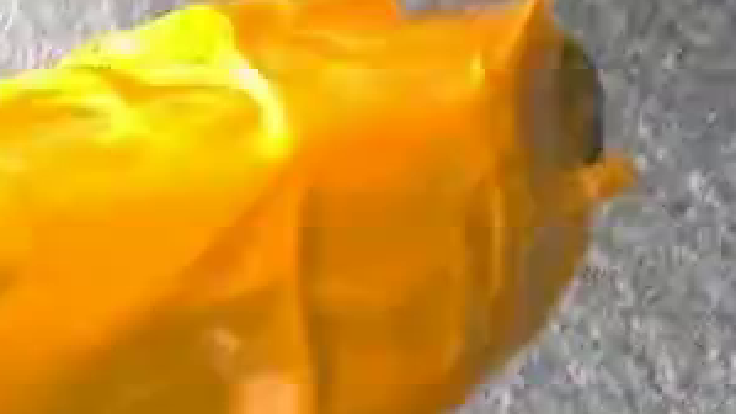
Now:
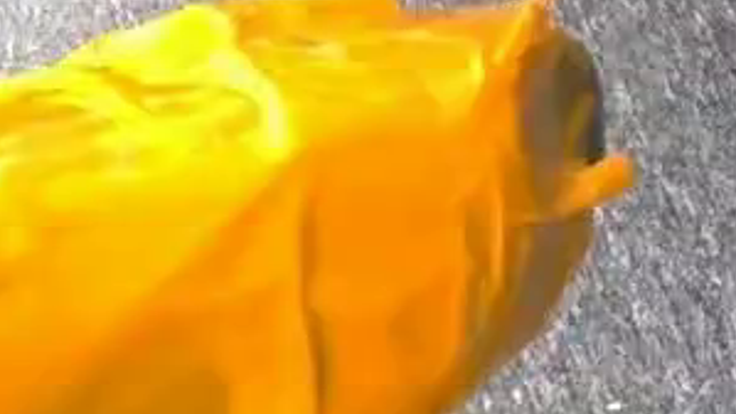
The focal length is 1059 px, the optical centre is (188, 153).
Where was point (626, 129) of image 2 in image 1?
hidden
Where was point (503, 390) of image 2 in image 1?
out of view
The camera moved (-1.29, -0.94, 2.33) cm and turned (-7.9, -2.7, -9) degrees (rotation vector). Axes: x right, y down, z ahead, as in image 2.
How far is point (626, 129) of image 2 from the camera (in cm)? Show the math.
In image 1: hidden, so can't triangulate
Depth ≈ 56.5 cm
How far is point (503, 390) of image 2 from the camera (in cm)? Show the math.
In image 1: out of view, so can't triangulate
Depth ≈ 60.8 cm
